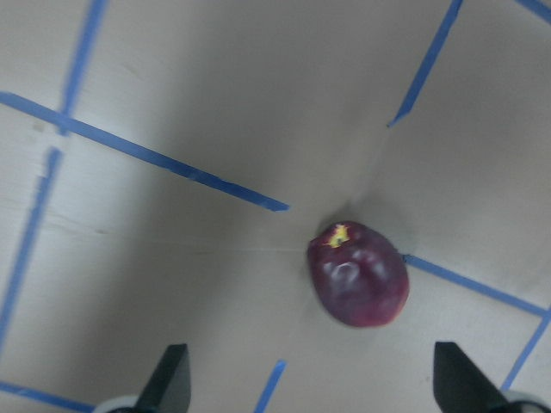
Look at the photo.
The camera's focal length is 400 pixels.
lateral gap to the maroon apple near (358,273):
right: 5.1 centimetres
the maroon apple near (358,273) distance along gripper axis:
16.0 centimetres
